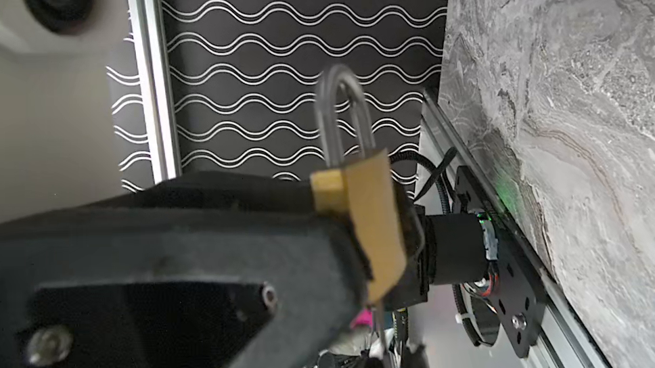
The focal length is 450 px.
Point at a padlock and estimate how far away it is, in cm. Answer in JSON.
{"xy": [354, 185], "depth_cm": 8.2}
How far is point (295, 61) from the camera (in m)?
0.65
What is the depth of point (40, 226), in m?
0.09
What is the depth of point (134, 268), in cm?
8.5
